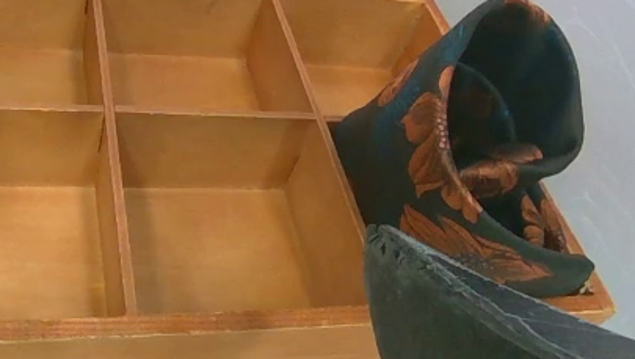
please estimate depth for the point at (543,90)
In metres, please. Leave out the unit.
0.249

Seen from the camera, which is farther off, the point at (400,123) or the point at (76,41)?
point at (76,41)

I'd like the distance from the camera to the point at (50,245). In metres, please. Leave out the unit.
0.244

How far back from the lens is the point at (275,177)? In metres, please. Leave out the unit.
0.295

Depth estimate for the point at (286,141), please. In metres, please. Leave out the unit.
0.280

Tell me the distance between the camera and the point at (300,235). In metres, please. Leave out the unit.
0.286

